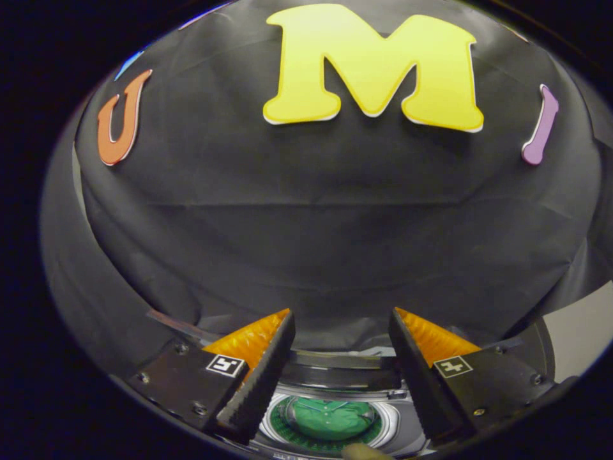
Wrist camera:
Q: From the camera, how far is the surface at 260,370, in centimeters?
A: 7.3
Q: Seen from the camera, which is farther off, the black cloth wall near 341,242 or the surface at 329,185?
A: black cloth wall near 341,242
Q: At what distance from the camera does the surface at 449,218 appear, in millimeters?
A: 356
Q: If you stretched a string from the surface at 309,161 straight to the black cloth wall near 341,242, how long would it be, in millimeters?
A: 206
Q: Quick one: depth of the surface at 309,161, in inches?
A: 12.8
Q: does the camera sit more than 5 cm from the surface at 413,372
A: yes
